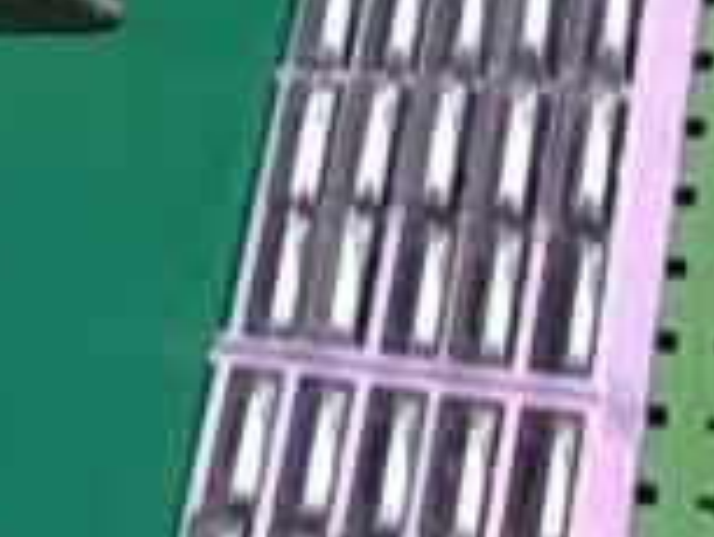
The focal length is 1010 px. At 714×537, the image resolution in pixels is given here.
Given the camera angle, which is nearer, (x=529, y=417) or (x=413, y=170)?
(x=529, y=417)

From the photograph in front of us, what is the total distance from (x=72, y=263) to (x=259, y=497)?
0.16m

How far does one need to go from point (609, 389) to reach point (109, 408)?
24.8 cm

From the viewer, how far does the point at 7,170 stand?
0.46 meters

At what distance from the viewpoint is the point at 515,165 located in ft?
1.73

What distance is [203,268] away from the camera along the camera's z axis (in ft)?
1.89

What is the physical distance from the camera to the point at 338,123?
58.9 centimetres

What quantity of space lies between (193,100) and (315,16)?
102 millimetres

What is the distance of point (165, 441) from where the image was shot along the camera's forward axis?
560 mm

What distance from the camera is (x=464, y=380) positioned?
524 mm

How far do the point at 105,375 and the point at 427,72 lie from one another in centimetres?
23.2

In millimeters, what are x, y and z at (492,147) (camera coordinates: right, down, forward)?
(73, -65, 537)

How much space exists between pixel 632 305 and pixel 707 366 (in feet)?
0.32

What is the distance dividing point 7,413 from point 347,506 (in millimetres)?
167

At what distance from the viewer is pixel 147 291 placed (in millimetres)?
539

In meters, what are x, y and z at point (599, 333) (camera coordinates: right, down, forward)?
(0.124, 0.034, 0.505)

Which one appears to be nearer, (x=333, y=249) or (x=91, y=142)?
(x=91, y=142)

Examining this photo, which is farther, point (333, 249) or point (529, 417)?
point (333, 249)

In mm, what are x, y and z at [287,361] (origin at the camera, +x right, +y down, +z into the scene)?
(-35, 51, 568)

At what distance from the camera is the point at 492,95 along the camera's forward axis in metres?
0.54

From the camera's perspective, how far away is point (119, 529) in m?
0.54
